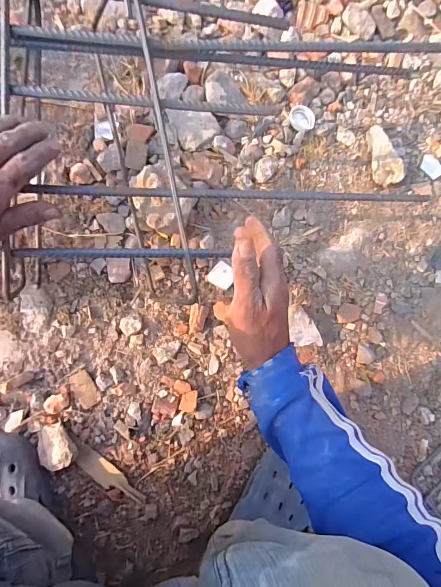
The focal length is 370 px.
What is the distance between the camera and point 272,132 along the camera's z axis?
0.568m

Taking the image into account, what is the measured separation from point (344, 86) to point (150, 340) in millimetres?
499

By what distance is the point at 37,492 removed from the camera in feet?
1.570

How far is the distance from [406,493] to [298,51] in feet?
2.021

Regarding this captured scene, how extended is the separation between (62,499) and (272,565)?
401 millimetres

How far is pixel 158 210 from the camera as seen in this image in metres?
0.505

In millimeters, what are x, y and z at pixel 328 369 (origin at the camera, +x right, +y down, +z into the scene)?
(173, 121, 564)

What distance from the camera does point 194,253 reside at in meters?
0.541

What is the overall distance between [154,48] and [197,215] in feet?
0.810

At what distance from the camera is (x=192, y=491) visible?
524 millimetres

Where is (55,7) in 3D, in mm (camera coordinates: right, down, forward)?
(-233, -408, 551)

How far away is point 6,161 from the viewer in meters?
0.347

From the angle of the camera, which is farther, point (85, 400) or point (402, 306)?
point (402, 306)

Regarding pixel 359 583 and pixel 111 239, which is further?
pixel 111 239

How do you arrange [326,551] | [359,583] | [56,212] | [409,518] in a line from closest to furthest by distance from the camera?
[359,583], [326,551], [409,518], [56,212]

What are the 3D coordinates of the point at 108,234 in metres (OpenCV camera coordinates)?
(-0.158, -0.083, 0.540)

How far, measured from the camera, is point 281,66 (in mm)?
572

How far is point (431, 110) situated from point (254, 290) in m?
0.511

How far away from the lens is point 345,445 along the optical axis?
31.3cm

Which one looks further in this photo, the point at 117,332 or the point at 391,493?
the point at 117,332

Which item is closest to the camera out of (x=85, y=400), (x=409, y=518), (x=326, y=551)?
(x=326, y=551)

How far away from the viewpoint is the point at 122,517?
51.2 cm

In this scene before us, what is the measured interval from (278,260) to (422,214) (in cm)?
38.6
